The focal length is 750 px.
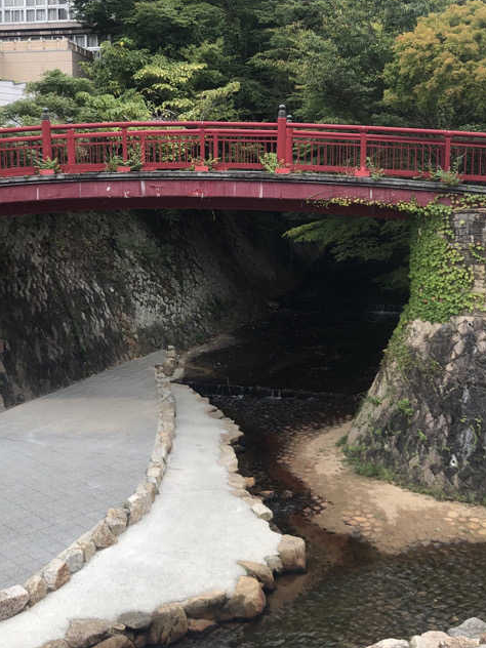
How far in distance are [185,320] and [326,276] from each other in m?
15.7

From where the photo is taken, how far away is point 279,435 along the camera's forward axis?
1999 centimetres

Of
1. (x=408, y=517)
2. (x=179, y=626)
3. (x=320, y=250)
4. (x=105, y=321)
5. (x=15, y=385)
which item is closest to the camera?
(x=179, y=626)

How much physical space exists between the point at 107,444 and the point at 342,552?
612 cm

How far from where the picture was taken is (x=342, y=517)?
15.3 m

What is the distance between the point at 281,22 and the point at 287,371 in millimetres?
13686

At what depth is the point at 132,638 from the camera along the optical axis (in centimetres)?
1094

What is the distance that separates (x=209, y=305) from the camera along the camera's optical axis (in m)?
31.8

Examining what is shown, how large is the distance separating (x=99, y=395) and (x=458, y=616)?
12.3 metres

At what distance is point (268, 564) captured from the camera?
42.2 ft

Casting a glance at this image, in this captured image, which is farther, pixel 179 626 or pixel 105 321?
pixel 105 321

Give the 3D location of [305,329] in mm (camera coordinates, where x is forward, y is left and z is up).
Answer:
(31648, -2530, -185)

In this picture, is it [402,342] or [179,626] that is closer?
[179,626]

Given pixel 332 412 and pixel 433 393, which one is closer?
pixel 433 393

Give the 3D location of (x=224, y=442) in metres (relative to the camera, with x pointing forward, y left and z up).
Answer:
(18.58, 0.48, -2.80)

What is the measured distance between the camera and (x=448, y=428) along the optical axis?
16.2m

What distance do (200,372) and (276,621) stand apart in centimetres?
1403

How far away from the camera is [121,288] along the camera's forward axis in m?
27.4

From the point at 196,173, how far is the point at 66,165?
123 inches

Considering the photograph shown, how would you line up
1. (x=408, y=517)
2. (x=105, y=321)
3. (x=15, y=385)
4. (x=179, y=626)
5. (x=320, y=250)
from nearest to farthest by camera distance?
1. (x=179, y=626)
2. (x=408, y=517)
3. (x=15, y=385)
4. (x=105, y=321)
5. (x=320, y=250)

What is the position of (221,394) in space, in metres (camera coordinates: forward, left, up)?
(23.56, 0.67, -2.12)

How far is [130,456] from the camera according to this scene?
54.9 feet

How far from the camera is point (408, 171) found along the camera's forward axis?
16831 millimetres
